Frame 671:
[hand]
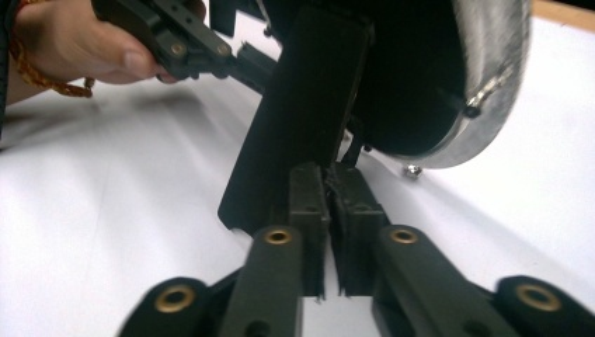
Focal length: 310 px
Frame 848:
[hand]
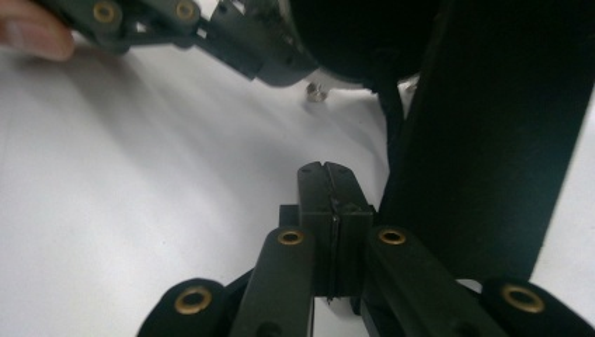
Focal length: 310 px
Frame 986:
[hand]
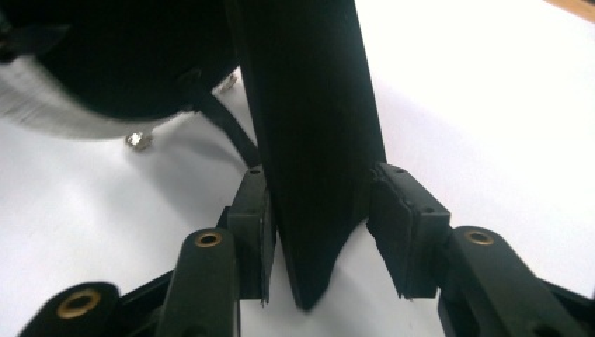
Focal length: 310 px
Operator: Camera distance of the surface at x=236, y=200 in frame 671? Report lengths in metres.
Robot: 0.166 meters from the camera.
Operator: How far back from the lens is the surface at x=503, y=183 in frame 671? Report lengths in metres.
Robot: Roughly 0.191 meters.
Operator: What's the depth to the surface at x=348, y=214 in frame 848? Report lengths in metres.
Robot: The depth is 0.076 meters.
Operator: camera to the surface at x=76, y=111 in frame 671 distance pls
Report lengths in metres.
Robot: The camera is 0.274 meters from the surface at x=76, y=111 in frame 671.
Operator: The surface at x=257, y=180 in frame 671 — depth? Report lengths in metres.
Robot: Approximately 0.155 meters.
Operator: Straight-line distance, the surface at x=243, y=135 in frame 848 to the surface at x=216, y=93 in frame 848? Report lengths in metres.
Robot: I'd say 0.035 meters.
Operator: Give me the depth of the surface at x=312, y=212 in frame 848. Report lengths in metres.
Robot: Around 0.077 meters.
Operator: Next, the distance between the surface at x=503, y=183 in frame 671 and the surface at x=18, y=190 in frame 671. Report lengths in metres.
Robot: Looks like 0.330 meters.
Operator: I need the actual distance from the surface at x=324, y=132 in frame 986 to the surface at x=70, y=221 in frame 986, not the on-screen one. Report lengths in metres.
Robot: About 0.110 meters apart.
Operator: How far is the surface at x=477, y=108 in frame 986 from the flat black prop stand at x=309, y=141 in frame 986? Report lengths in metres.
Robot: That's roughly 0.150 meters.
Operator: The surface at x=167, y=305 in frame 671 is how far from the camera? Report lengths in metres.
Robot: It's 0.054 meters away.
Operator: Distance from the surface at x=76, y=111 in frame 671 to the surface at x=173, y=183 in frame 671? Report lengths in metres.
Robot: They're about 0.144 meters apart.
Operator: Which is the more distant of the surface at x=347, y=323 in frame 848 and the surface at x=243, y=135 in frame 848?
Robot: The surface at x=243, y=135 in frame 848 is more distant.
